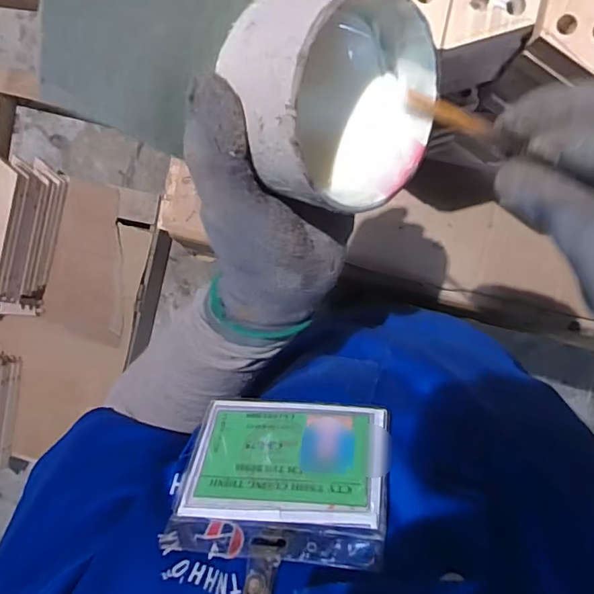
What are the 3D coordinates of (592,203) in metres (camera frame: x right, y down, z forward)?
(0.095, -0.030, 0.164)

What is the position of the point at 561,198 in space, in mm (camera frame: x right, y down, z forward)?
(86, -32, 166)

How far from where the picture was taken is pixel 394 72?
22.3 centimetres

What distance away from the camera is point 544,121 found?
0.167 meters

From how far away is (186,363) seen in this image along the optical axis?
0.310m

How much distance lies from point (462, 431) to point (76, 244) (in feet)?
4.038

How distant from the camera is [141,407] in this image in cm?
34.1

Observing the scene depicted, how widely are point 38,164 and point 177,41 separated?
1270 millimetres

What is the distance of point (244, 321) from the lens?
26.7 centimetres

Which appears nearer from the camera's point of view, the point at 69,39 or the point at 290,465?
the point at 69,39

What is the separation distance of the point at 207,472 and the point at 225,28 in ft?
0.659

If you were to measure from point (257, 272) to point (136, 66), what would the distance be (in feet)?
0.307

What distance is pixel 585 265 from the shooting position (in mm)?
173

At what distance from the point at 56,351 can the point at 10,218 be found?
0.392 meters

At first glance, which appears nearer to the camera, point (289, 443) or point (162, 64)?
point (162, 64)

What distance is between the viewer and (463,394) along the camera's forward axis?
31.6 centimetres

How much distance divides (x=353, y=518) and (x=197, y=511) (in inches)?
2.91

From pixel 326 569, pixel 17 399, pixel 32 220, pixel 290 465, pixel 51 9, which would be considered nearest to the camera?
pixel 51 9

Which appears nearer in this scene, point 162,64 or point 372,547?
point 162,64

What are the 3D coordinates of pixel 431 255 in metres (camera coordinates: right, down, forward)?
(0.141, -0.043, 0.539)

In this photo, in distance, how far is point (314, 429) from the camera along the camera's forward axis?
266 millimetres

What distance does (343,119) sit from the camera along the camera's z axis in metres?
0.221

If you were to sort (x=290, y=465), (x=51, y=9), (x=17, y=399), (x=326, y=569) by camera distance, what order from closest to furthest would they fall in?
(x=51, y=9), (x=326, y=569), (x=290, y=465), (x=17, y=399)
